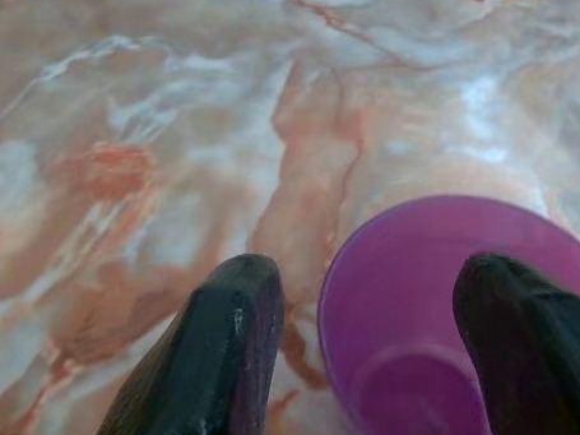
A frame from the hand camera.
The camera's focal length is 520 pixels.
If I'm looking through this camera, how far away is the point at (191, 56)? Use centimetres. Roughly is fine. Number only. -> 32
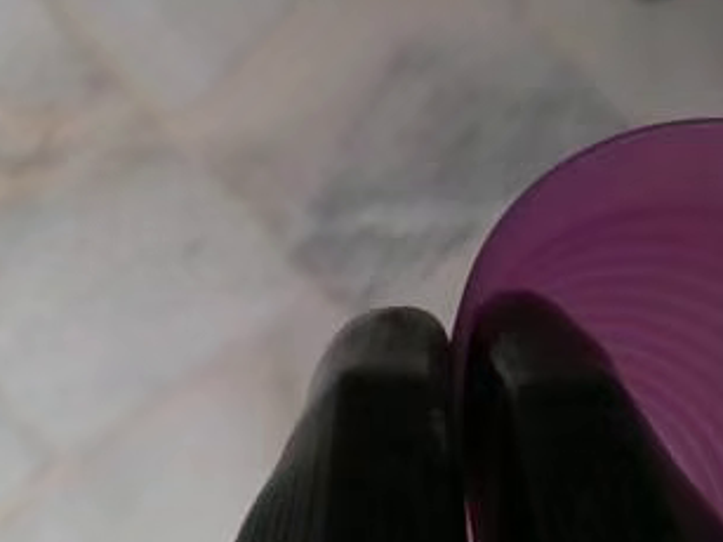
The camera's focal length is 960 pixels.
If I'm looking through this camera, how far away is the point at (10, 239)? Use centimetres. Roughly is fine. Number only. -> 76
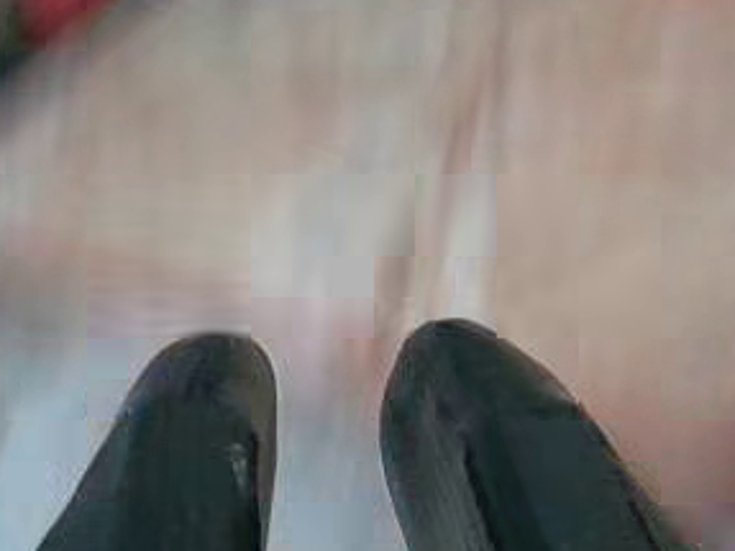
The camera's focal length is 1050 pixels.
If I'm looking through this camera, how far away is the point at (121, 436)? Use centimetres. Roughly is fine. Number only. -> 8
